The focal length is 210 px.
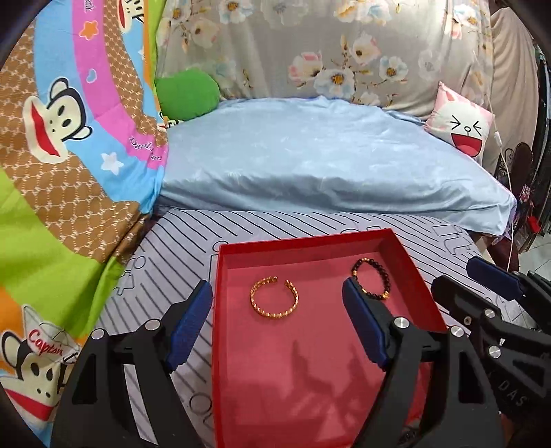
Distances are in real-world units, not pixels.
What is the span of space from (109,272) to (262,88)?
1064mm

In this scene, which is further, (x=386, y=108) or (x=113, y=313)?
(x=386, y=108)

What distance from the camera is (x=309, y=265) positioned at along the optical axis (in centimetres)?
29.0

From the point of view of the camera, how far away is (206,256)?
307 millimetres

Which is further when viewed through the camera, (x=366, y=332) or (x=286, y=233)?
(x=286, y=233)

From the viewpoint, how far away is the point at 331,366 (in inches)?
7.25

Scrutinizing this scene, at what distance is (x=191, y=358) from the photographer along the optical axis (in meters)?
0.191

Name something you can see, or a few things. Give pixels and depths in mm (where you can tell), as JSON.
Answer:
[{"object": "gold bangle", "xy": [274, 298]}, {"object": "red tray", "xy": [310, 246], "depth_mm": 274}]

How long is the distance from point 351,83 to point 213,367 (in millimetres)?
1237

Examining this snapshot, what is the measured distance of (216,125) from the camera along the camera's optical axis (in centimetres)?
69.4

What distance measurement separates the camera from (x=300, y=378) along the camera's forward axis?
0.176 m

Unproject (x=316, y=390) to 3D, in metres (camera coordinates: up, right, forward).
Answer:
(-0.170, 0.042, 0.164)

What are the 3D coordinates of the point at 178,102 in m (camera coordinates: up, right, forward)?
(0.538, -0.431, 0.758)

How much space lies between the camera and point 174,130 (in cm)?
71.0

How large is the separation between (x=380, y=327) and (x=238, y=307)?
20.2 centimetres

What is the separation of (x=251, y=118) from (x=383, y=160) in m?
0.521

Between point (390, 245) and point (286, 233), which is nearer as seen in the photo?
point (390, 245)

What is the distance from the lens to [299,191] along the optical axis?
16.81 inches
